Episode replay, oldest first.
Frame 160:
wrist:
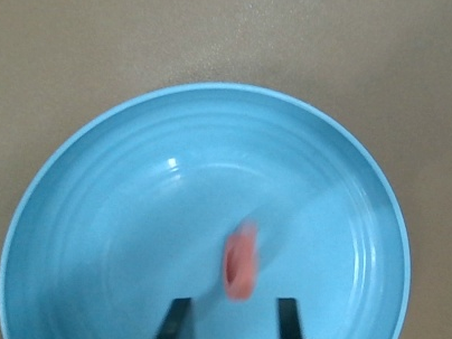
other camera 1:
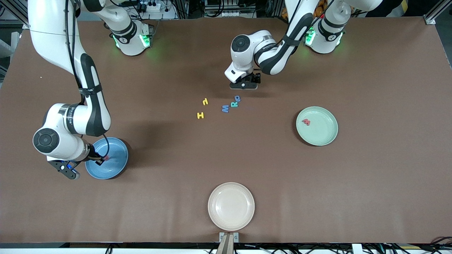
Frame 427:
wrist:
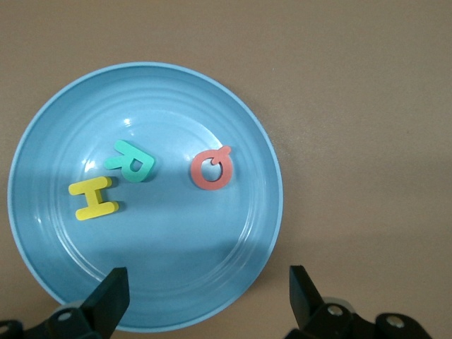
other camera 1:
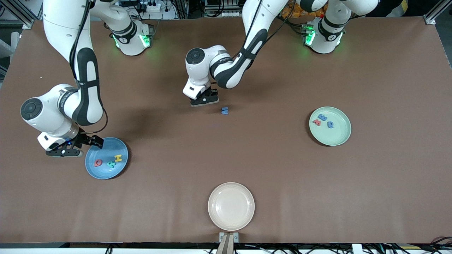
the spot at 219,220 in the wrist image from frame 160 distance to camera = 22.8cm
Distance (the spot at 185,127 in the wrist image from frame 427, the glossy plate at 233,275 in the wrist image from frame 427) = 12.1cm
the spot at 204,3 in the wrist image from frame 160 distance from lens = 22.2cm
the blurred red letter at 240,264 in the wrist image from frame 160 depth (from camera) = 23.1cm
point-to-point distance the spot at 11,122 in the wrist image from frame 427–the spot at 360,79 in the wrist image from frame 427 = 28.7cm
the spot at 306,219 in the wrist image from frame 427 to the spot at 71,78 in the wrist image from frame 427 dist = 22.5cm
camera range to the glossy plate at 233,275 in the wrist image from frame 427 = 20.9cm
